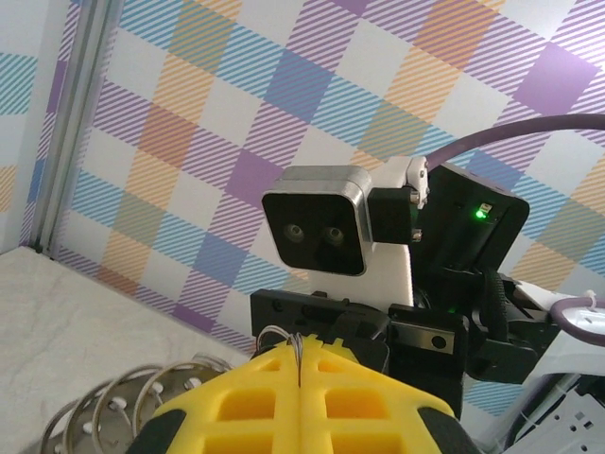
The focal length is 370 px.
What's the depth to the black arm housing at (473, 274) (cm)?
22.8 cm
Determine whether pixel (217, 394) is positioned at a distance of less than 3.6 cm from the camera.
No
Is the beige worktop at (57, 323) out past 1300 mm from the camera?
No
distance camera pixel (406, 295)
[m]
0.178 m
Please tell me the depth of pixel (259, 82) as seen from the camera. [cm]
60.8 cm
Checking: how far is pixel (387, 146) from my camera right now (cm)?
61.9 cm
